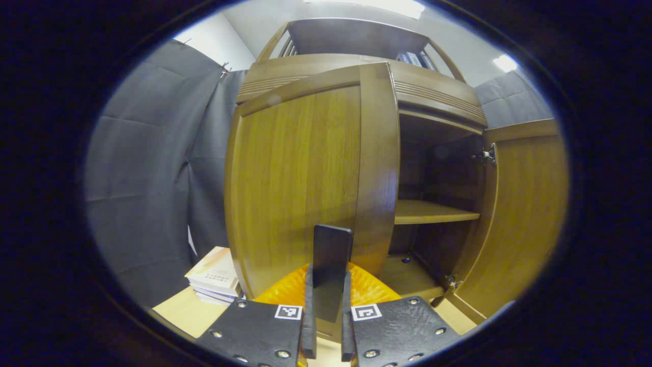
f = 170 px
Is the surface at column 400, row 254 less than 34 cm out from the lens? nope
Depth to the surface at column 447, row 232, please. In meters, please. The surface at column 447, row 232 sits about 0.387 m away.
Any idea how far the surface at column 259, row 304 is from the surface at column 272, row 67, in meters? I'd say 0.439 m.
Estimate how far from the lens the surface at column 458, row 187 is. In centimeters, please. The surface at column 458, row 187 sits about 36.0 cm away.
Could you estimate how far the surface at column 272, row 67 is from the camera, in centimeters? Looks like 26.1 cm.
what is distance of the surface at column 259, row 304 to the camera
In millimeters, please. Estimated at 66 mm.
